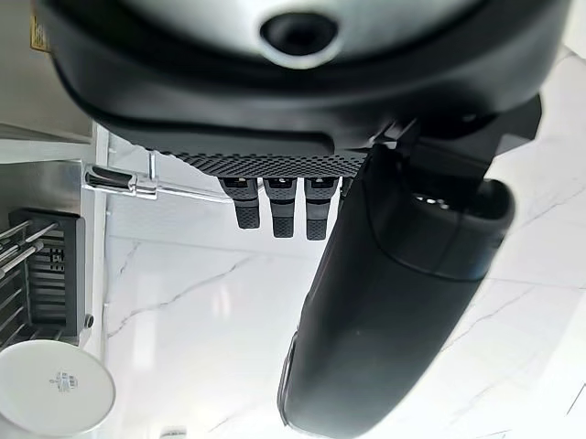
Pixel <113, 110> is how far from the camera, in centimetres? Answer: ~5.5 centimeters.
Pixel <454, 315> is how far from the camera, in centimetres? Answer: ~6.6 centimeters.
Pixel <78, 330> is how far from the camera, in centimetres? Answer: ~47.0 centimeters.
